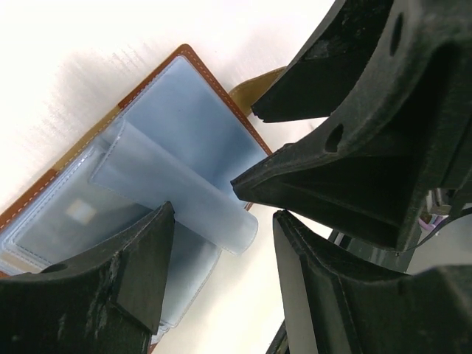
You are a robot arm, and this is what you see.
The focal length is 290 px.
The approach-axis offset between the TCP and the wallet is 3 centimeters.
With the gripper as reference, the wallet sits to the left.
